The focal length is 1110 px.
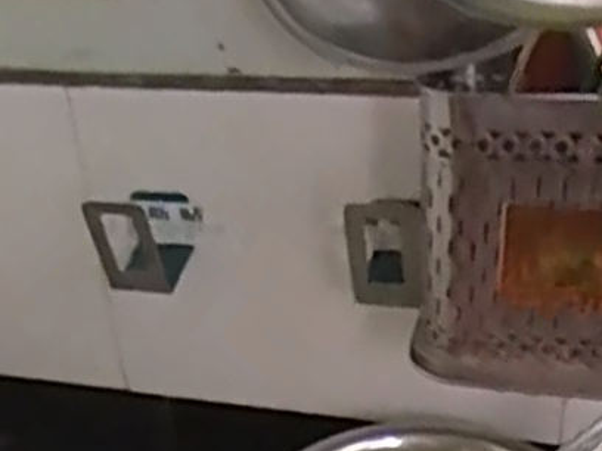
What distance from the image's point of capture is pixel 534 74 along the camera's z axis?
55.2cm

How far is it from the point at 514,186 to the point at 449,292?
0.07 metres

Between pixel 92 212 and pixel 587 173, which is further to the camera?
pixel 92 212

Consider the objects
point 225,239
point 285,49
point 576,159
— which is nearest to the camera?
point 576,159

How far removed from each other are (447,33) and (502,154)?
0.209 feet

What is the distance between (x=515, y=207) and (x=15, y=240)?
1.202 feet

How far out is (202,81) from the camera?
64.6 centimetres

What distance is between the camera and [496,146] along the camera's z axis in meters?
0.52

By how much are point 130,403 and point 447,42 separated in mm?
370

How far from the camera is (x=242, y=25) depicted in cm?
62.5

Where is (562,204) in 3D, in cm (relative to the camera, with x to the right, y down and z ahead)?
(12.2, -1.0, 52.5)

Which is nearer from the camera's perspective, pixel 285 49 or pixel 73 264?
pixel 285 49

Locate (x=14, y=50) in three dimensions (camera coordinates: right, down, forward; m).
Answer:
(-0.176, -0.107, 0.680)

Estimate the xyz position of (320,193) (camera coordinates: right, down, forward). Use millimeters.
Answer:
(11, -18, 655)

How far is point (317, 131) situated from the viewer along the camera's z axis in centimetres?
64.2

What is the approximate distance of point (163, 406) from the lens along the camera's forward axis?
77.1cm

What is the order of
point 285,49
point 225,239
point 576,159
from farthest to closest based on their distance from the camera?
point 225,239, point 285,49, point 576,159

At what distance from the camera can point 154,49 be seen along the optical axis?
2.150 ft

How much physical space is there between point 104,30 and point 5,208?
0.15 m

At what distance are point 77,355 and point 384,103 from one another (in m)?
0.30

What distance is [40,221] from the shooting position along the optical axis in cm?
73.2

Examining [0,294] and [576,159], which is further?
[0,294]

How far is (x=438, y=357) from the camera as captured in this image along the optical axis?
58.5 cm
